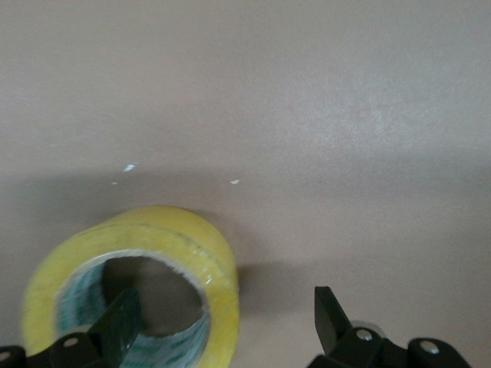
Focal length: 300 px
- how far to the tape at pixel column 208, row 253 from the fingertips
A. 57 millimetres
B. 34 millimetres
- B
